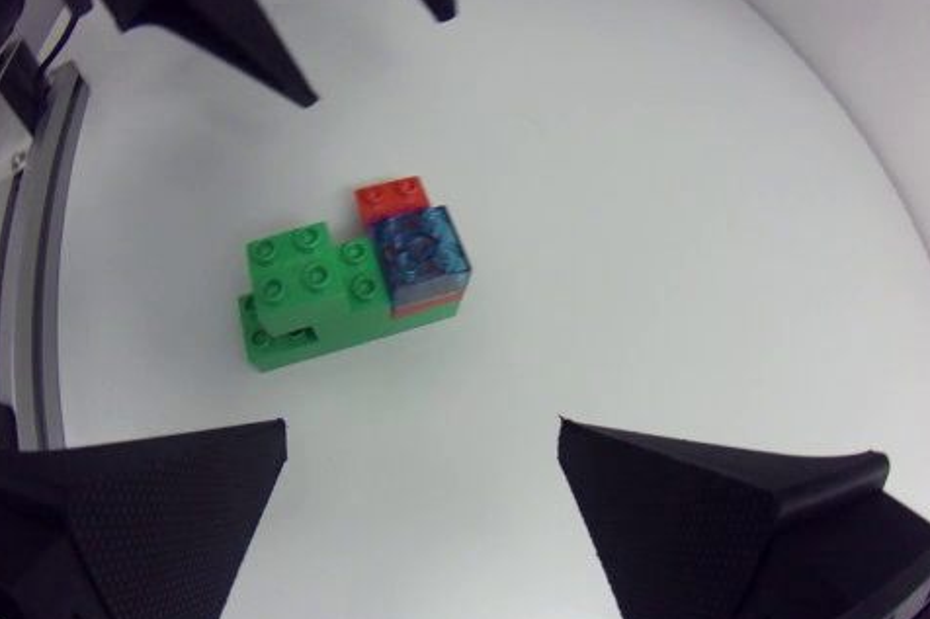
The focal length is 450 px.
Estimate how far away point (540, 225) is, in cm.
23.3
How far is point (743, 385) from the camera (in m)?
0.209
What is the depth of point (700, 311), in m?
0.223
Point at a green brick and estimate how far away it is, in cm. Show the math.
Location: (295, 272)
Edges: (281, 232), (309, 324)
Span in the image = √((309 - 281)² + (324 - 232)²) = 96 px
True span ≈ 3.5 cm
Depth = focal length · true span / span in the image = 450 · 3.5 / 96 = 16.4 cm
